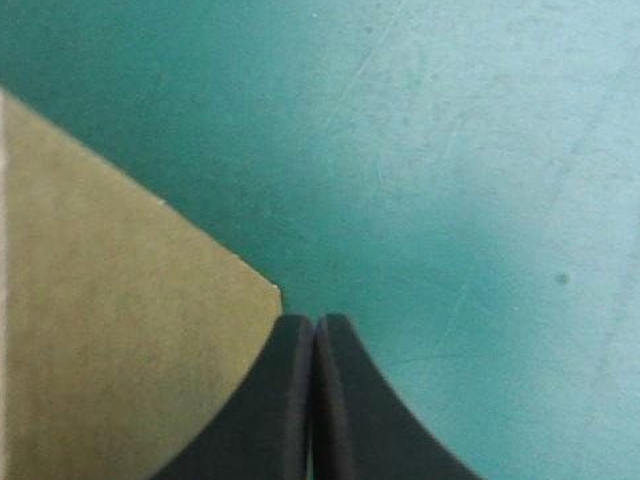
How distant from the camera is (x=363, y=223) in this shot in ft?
0.845

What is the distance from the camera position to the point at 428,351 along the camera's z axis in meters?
0.255

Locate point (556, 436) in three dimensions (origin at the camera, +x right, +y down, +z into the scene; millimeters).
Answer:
(85, 70, 246)

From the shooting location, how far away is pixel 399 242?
255mm

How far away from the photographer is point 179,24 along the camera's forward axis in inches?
10.55

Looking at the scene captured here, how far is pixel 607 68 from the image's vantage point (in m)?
0.235

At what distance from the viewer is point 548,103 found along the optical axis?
240 mm

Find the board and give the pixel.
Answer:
(82, 342)

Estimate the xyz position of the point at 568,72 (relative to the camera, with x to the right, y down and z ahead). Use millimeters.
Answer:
(90, -61, 238)

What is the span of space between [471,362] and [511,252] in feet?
0.142

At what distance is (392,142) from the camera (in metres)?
0.253

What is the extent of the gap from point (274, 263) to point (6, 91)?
0.143 meters

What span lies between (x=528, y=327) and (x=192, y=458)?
0.632ft

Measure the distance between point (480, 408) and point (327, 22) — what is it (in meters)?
0.159

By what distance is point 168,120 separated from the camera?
272mm
